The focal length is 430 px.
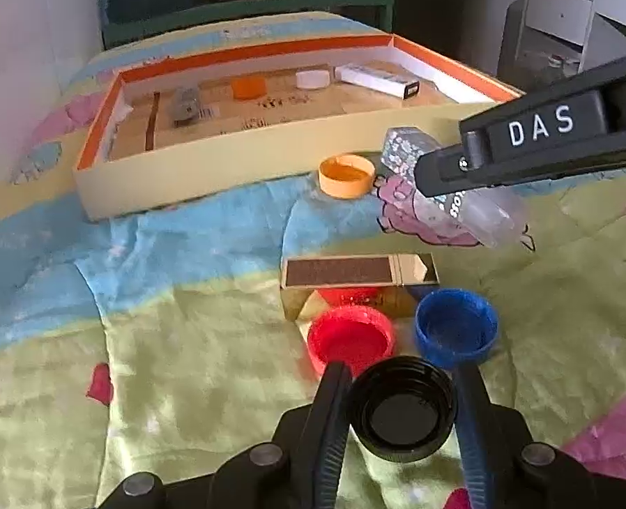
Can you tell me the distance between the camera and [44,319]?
0.562ft

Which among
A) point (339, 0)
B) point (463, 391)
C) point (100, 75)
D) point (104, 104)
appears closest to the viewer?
point (463, 391)

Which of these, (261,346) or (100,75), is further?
(100,75)

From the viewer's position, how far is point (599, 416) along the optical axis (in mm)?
119

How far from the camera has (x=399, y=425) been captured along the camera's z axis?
11.4 centimetres

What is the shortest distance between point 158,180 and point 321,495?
0.19 meters

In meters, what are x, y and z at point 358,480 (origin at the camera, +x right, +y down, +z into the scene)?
(0.011, 0.068, 0.116)

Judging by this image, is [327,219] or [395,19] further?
[395,19]

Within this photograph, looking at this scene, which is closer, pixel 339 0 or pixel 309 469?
pixel 309 469

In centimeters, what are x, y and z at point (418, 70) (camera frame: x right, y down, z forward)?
(10.0, -18.8, 39.8)

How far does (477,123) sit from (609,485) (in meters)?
0.09

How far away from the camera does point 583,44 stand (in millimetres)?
1088

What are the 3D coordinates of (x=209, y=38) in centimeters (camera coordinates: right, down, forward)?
(-18.5, -34.9, 62.9)

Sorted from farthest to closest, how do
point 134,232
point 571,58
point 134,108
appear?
point 571,58
point 134,108
point 134,232

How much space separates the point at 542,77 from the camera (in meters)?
1.41

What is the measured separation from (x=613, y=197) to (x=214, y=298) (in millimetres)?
247

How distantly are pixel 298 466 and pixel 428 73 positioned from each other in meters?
0.39

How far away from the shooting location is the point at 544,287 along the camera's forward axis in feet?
0.56

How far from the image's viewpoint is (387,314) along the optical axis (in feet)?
0.53

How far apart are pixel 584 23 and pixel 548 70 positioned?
1.093ft

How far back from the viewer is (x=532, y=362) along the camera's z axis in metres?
0.14

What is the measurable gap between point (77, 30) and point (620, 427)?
0.89m

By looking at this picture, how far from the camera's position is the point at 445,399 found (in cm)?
11.5
